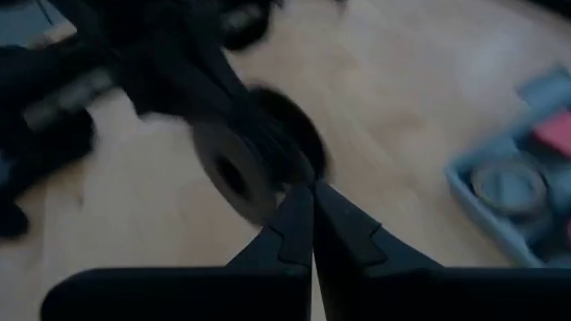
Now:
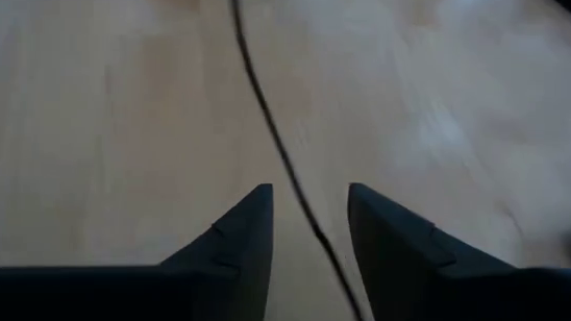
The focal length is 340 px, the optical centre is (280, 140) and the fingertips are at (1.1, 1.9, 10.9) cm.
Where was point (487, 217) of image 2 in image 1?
[397, 194]
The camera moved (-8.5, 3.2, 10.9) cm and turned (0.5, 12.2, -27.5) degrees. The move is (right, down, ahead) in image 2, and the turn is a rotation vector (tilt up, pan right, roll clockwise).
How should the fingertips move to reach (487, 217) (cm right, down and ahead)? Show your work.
Same point in image 1: (397, 194)
Lens distortion: small
Corrected for the turn = (397, 194) rotated by (-0.5, -12.2, 27.5) degrees = (286, 224)
Parallax in x = 286 - 487 = -201 px
Pixels from centre = 286 - 280 = 6 px
Depth = (focal length * move right - pixels from centre * move ahead) / parallax = (340 * (-8.5) - 6 * 10.9) / (-201) = (-2890 - 65.4) / (-201) = -2955.4 / (-201) = 14.7 cm
Right of the camera = (x - centre x) * depth / focal length = (487 - 280) * 14.7 / 340 = 8.9 cm
Down from the camera = (y - centre y) * depth / focal length = (217 - 140) * 14.7 / 340 = 3.3 cm
From the fingertips = (right, down, depth) - fingertips = (8.9, 3.3, 14.7) - (1.1, 1.9, 10.9) = (7.8, 1.4, 3.8) cm
Between the fingers? no
